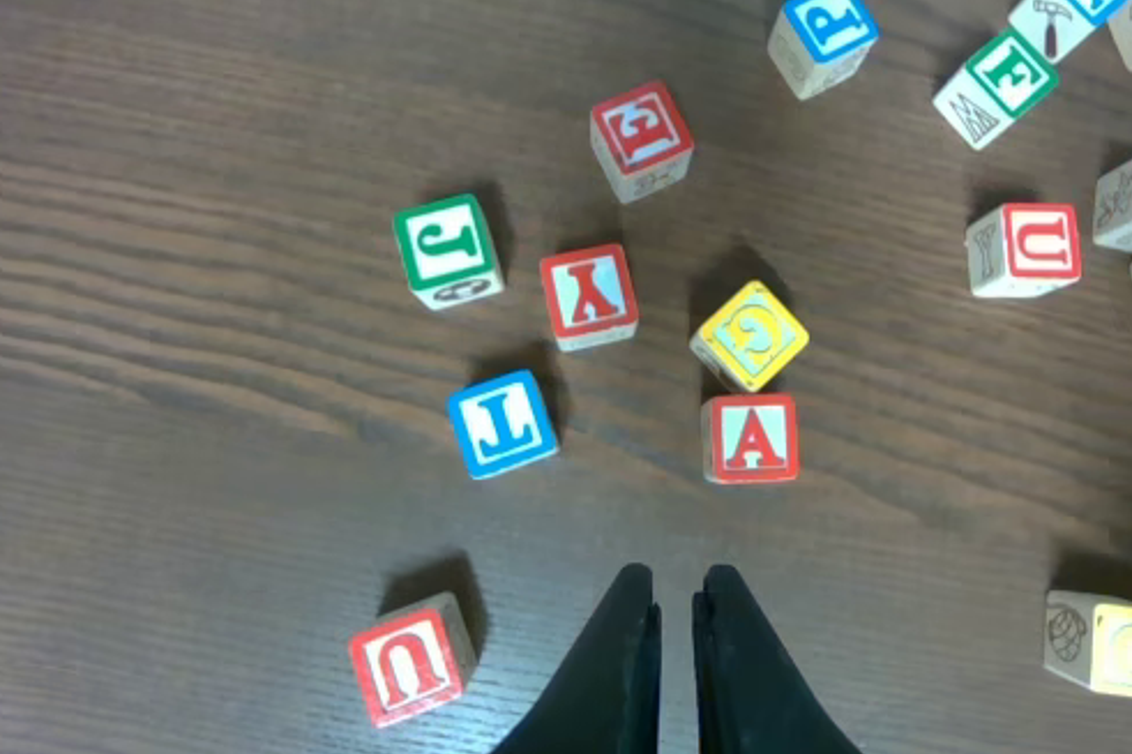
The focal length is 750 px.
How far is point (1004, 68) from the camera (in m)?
0.29
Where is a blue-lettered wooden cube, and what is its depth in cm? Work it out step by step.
Pixel: (499, 411)
Edges: (487, 381), (516, 466)
Span in pixels = √((516 - 487)² + (466 - 381)²) = 90 px
Physical span ≈ 3.1 cm
Distance from the camera = focal length × physical span / span in pixels = 750 × 3.1 / 90 = 25.8 cm
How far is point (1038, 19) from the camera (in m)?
0.32
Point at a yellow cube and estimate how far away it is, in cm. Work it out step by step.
Pixel: (750, 337)
Edges: (716, 372), (783, 305)
Span in pixels = √((783 - 716)² + (372 - 305)²) = 95 px
Physical span ≈ 3.4 cm
Distance from the camera = focal length × physical span / span in pixels = 750 × 3.4 / 95 = 26.8 cm
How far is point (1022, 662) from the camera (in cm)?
28.9
